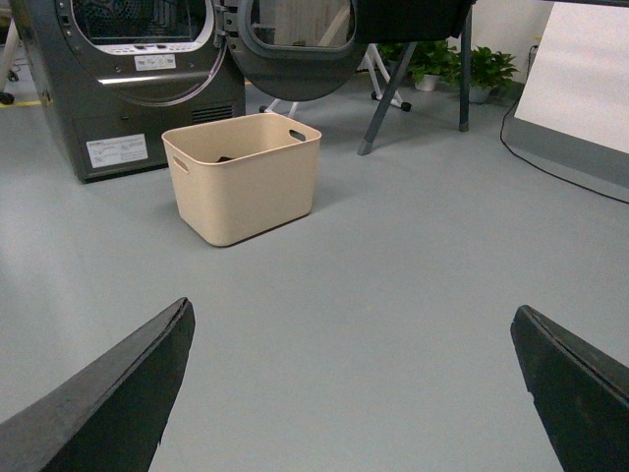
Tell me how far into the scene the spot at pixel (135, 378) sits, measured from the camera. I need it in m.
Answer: 0.073
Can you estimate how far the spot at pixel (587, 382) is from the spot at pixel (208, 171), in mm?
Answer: 924
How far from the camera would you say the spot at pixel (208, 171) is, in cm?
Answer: 92.8
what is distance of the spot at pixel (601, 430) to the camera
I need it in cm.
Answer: 7.3
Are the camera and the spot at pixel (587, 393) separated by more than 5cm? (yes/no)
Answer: Yes.
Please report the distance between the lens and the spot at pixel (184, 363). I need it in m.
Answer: 0.095
